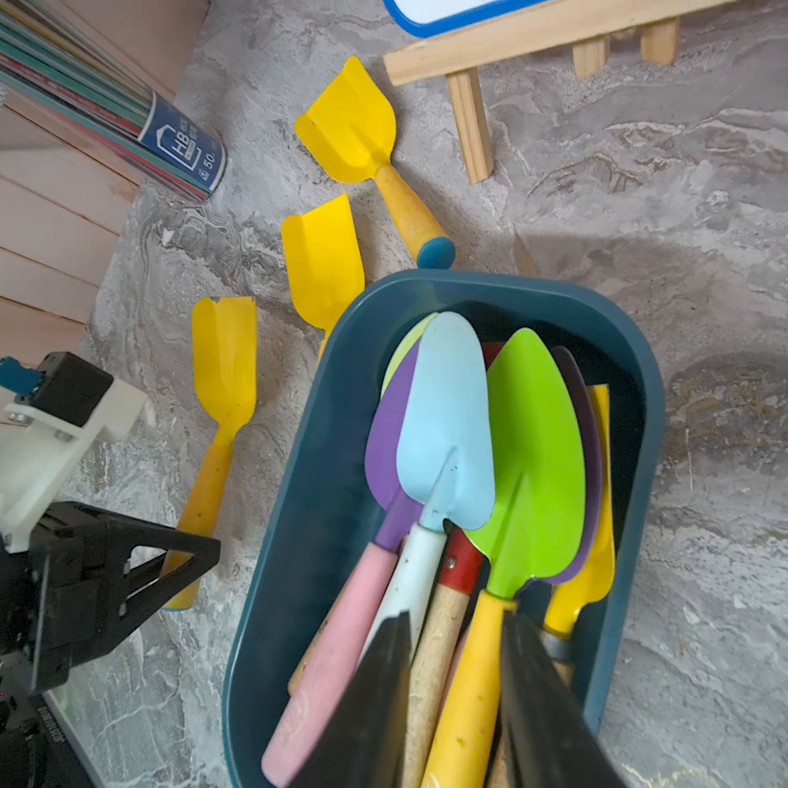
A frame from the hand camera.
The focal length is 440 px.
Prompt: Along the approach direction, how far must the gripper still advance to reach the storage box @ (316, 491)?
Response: Approximately 12.6 centimeters

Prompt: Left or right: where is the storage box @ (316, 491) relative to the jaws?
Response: Left

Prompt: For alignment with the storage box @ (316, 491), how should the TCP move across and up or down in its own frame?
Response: Left by 7.8 centimeters, down by 6.4 centimeters

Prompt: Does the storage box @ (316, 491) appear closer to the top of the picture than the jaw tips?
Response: Yes

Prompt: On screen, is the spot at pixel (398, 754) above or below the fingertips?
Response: Below

